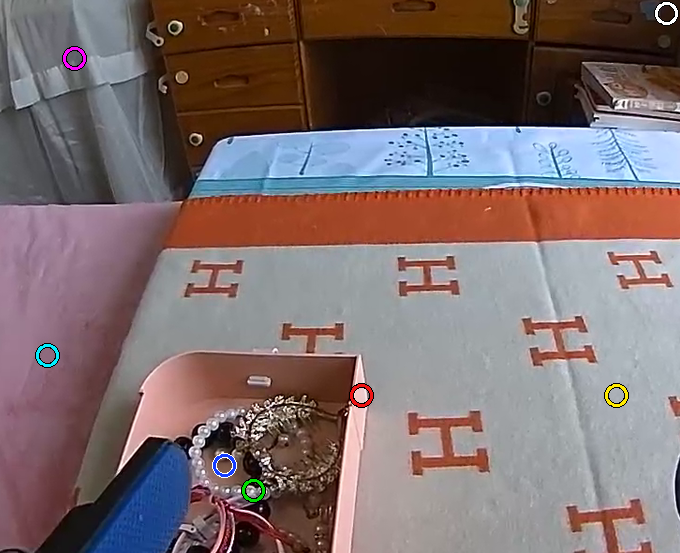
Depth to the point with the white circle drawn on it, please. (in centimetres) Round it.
98 centimeters

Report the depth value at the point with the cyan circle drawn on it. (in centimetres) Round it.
60 centimeters

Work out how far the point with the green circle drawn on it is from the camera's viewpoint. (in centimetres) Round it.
30 centimeters

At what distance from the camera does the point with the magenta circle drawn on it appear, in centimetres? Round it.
116 centimeters

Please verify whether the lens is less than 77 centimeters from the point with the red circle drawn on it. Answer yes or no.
yes

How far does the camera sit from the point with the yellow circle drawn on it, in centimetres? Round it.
34 centimeters

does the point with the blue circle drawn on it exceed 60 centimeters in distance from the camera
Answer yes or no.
no

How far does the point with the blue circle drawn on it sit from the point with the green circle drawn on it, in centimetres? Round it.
4 centimeters

